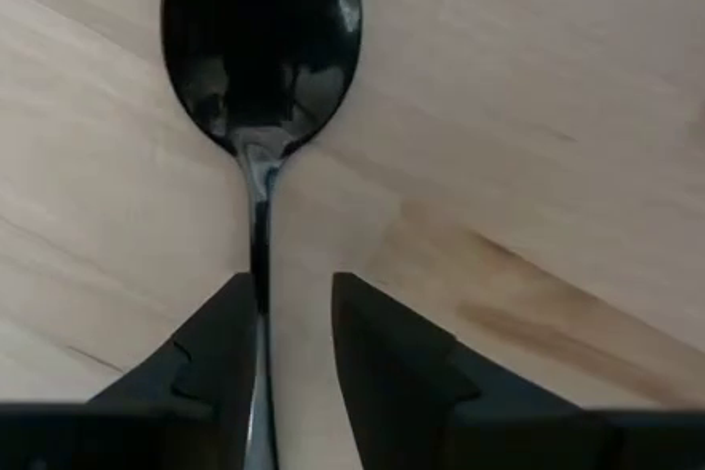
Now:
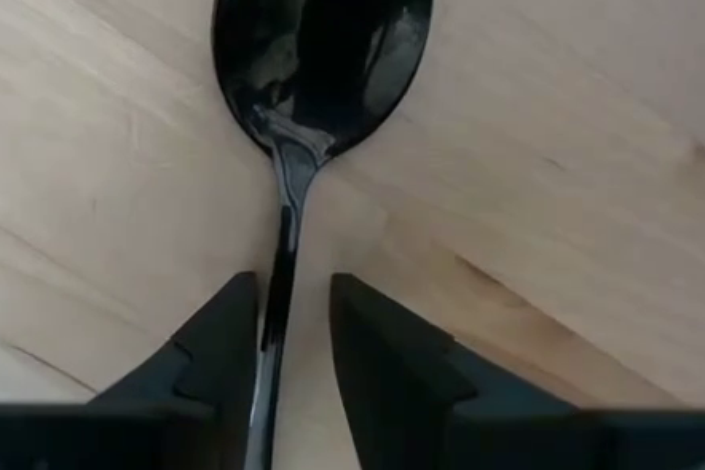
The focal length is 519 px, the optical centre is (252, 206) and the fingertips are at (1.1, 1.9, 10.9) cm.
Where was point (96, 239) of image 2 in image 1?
[124, 241]
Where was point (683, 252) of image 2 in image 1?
[701, 212]
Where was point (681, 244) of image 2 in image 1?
[699, 204]
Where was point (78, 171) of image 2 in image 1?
[104, 181]
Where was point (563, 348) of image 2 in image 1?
[589, 314]
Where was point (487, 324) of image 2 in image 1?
[507, 295]
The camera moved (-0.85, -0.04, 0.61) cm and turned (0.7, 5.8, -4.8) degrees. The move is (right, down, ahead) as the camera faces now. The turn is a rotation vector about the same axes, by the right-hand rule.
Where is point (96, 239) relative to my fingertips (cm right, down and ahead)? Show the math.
In image 1: (124, 241)
Lens distortion: small
Without the rotation = (124, 241) rotated by (-0.7, -5.8, 4.8) degrees = (64, 235)
Disparity in x = 64 - 96 = -32 px
Pixels from centre = 64 - 252 = -188 px
Depth = (focal length * move right - pixels from centre * move ahead) / disparity = (519 * (-0.85) - (-188) * 0.61) / (-32) = (-441.15 - (-114.68)) / (-32) = -326.47 / (-32) = 10.2 cm
Right of the camera = (x - centre x) * depth / focal length = (96 - 252) * 10.2 / 519 = -3.1 cm
Down from the camera = (y - centre y) * depth / focal length = (239 - 206) * 10.2 / 519 = 0.6 cm
From the fingertips = (right, down, depth) - fingertips = (-3.1, 0.6, 10.2) - (1.1, 1.9, 10.9) = (-4.2, -1.3, -0.7) cm
Would the fingertips close on that exact spot? maybe
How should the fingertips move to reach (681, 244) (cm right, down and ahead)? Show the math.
In image 1: (699, 204)
Lens distortion: small
Without the rotation = (699, 204) rotated by (-0.7, -5.8, 4.8) degrees = (613, 243)
Disparity in x = 613 - 681 = -68 px
Pixels from centre = 613 - 252 = 361 px
Depth = (focal length * move right - pixels from centre * move ahead) / disparity = (519 * (-0.85) - 361 * 0.61) / (-68) = (-441.15 - 220.21) / (-68) = -661.36 / (-68) = 9.7 cm
Right of the camera ~ 8.2 cm
Down from the camera ~ 0.7 cm
From the fingertips = (right, down, depth) - fingertips = (8.2, 0.7, 9.7) - (1.1, 1.9, 10.9) = (7.1, -1.2, -1.2) cm
Would the fingertips close on that exact spot? no
